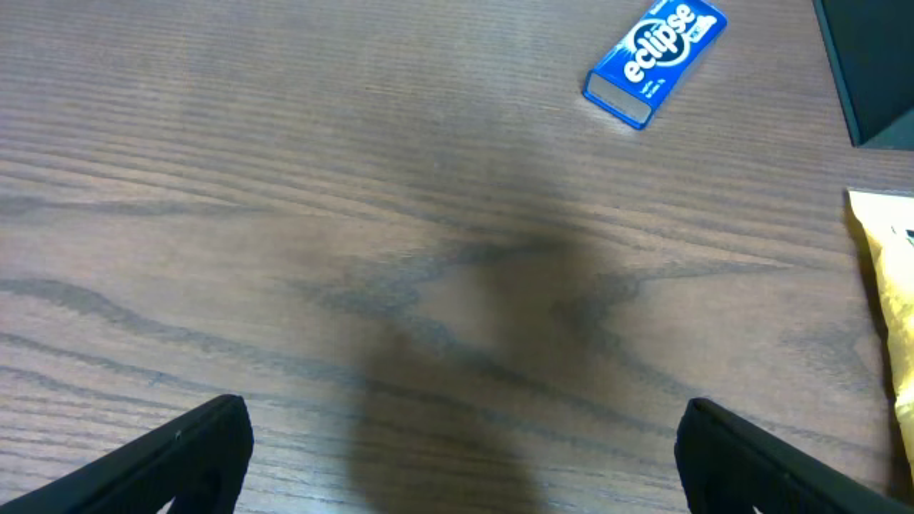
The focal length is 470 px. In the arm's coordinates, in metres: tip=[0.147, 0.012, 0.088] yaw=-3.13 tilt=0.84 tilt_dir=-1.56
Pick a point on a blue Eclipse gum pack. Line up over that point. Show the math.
Blue Eclipse gum pack: pixel (633, 79)
Spot straight below the gripper: (457, 432)
Error right in the picture ≈ 0.085 m
Error up in the picture ≈ 0.163 m
Picture right, in the arm's axes = (cos(yaw), sin(yaw)) = (cos(-3.13), sin(-3.13)) = (-1.000, -0.012)
Picture up, in the arm's axes = (-sin(yaw), cos(yaw)) = (0.012, -1.000)
Move = error right × picture right + error up × picture up = 0.085 × (-1.000, -0.012) + 0.163 × (0.012, -1.000) = (-0.083, -0.164) m
New position = tip + move = (0.147, 0.012) + (-0.083, -0.164) = (0.064, -0.152) m
Distance to move = √((-0.083)² + (-0.164)²) = 0.184 m
Already lined up (within 0.02 m)? 0.184 ≥ 0.02, so no
